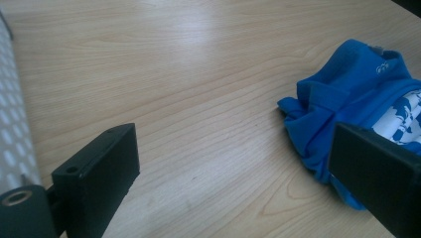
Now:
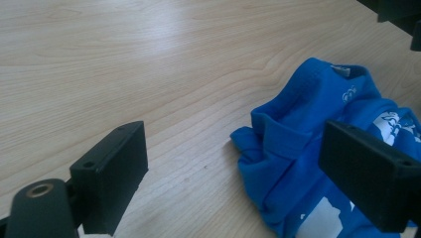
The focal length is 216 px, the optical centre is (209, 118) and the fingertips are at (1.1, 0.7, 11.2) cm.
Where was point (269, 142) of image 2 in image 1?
[314, 98]
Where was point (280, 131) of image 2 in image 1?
[324, 89]
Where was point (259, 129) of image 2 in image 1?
[304, 95]
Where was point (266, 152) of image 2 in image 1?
[311, 105]
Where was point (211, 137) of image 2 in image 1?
[261, 104]
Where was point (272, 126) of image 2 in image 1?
[317, 86]
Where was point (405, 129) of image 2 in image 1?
out of view
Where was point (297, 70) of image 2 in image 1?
[338, 48]
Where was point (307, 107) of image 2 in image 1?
[346, 75]
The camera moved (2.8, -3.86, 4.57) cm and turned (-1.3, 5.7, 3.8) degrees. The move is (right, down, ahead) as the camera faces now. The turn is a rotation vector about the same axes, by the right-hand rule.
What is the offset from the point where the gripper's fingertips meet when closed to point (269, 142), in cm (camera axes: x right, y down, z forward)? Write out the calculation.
Same point in image 1: (314, 98)
Lens distortion: small
Corrected for the turn = (314, 98) rotated by (1.3, -5.7, -3.8) degrees = (287, 88)
Shift in y = 88 - 142 = -54 px
Pixels from centre = 88 - 118 = -30 px
Depth = (focal length × move down - pixels from centre × move ahead) / shift = (216 × (-3.86) - (-30) × 4.57) / (-54) = (-833.76 - (-137.1)) / (-54) = -696.66 / (-54) = 12.9 cm
Right of the camera = (x - centre x) × depth / focal length = (269 - 209) × 12.9 / 216 = 3.6 cm
Down from the camera = (y - centre y) × depth / focal length = (142 - 118) × 12.9 / 216 = 1.4 cm
Offset = (right, down, depth) - fingertips = (3.6, 1.4, 12.9) - (1.1, 0.7, 11.2) = (2.5, 0.7, 1.7) cm
If I closed now, would that point be between the fingertips? maybe
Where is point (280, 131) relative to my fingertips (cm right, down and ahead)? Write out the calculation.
Same point in image 1: (324, 89)
Lens distortion: small
Corrected for the turn = (324, 89) rotated by (1.3, -5.7, -3.8) degrees = (296, 79)
Shift in y = 79 - 131 = -52 px
Pixels from centre = 79 - 118 = -39 px
Depth = (focal length × move down - pixels from centre × move ahead) / shift = (216 × (-3.86) - (-39) × 4.57) / (-52) = (-833.76 - (-178.23)) / (-52) = -655.53 / (-52) = 12.6 cm
Right of the camera = (x - centre x) × depth / focal length = (280 - 209) × 12.6 / 216 = 4.1 cm
Down from the camera = (y - centre y) × depth / focal length = (131 - 118) × 12.6 / 216 = 0.8 cm
Offset = (right, down, depth) - fingertips = (4.1, 0.8, 12.6) - (1.1, 0.7, 11.2) = (3.0, 0.1, 1.4) cm
If I closed now, would that point be between the fingertips? maybe
